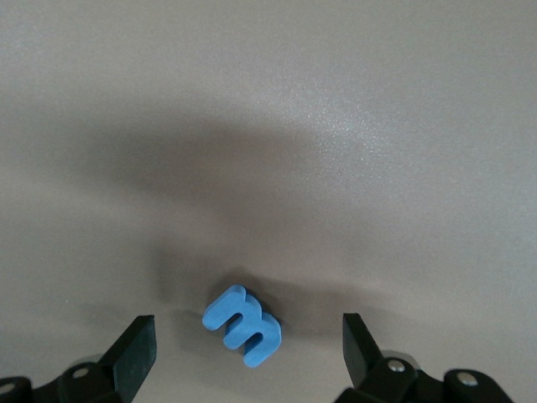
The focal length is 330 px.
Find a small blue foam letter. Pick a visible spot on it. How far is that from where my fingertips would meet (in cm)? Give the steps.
Where the fingertips would meet: pixel (248, 321), depth ≈ 16.4 cm
Small blue foam letter: pixel (254, 322), depth ≈ 15.1 cm
Ahead = object depth - fingertip depth = 15.1 - 16.4 = -1.3 cm
Right of the fingertips ≈ 0.3 cm
Down from the fingertips ≈ -0.4 cm
Distance = √(ahead² + right² + down²) = √((-1.3)² + 0.3² + (-0.4)²) = 1.4 cm
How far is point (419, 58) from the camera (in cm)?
13.8
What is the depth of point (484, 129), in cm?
14.4
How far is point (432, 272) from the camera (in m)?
0.155
